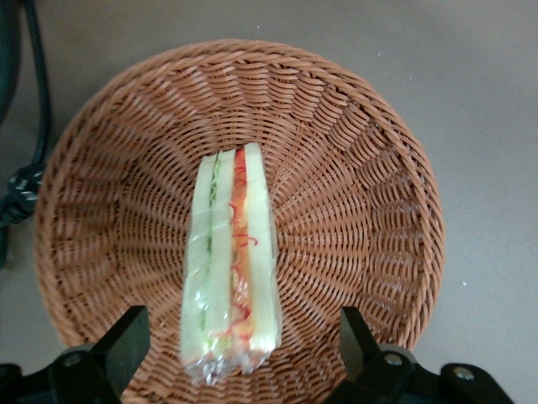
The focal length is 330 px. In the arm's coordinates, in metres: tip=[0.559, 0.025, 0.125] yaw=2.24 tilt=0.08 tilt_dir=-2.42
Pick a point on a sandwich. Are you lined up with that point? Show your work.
Sandwich: at (229, 262)
Where the gripper would land: (247, 306)
Offset right in the picture ≈ -0.011 m
Offset up in the picture ≈ 0.019 m
Picture right, in the arm's axes = (cos(yaw), sin(yaw)) = (cos(2.24), sin(2.24)) = (-0.620, 0.784)
Picture up, in the arm's axes = (-sin(yaw), cos(yaw)) = (-0.784, -0.620)
Move = offset right * picture right + offset up * picture up = -0.011 * (-0.620, 0.784) + 0.019 * (-0.784, -0.620) = (-0.008, -0.020) m
Goal = tip + move = (0.559, 0.025) + (-0.008, -0.020) = (0.551, 0.005) m
Length of the move = sqrt((-0.008)^2 + (-0.020)^2) = 0.022 m
Lined up (within 0.02 m)? 0.022 >= 0.02, so no
